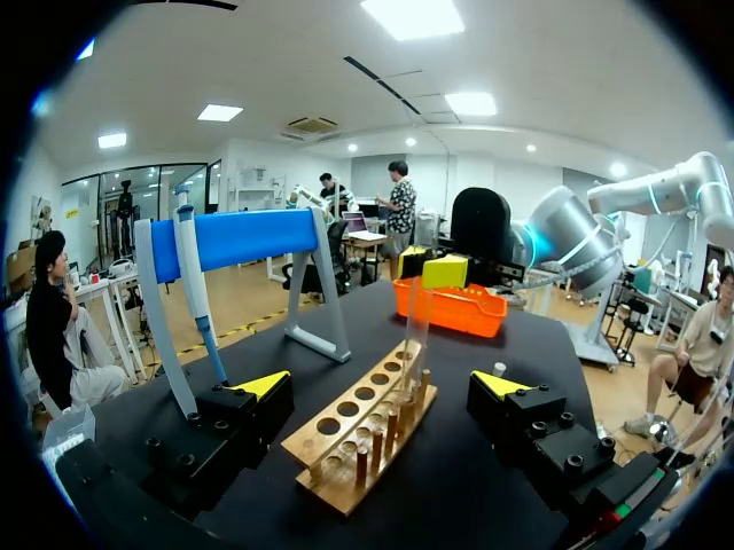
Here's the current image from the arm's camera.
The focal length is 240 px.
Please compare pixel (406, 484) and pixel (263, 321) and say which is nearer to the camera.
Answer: pixel (406, 484)
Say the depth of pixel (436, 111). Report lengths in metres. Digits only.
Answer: 2.82
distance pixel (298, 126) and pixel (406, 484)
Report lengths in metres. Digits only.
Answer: 4.68
